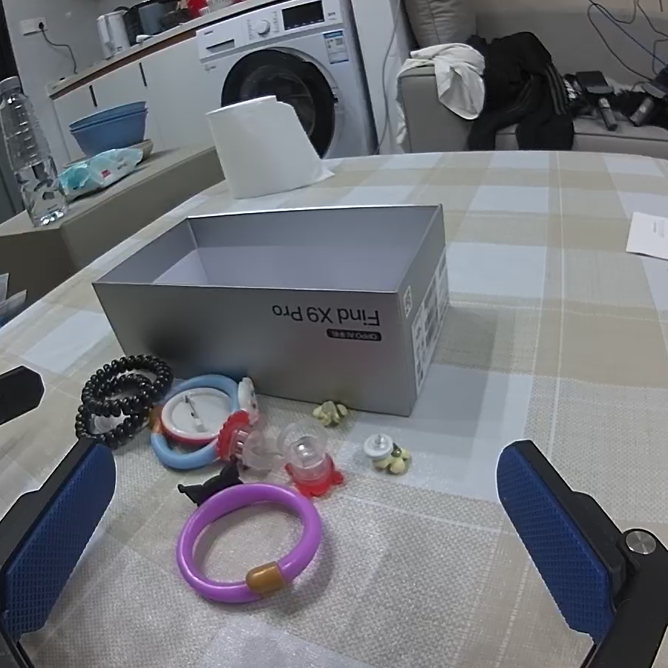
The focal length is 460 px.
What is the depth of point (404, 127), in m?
1.231
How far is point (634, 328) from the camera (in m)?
0.208
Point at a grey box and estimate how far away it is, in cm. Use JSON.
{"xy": [330, 301], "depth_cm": 18.1}
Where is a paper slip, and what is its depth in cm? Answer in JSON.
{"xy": [652, 234], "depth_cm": 28.8}
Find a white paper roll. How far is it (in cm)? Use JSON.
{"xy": [264, 148], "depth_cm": 54.4}
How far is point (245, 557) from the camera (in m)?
0.153
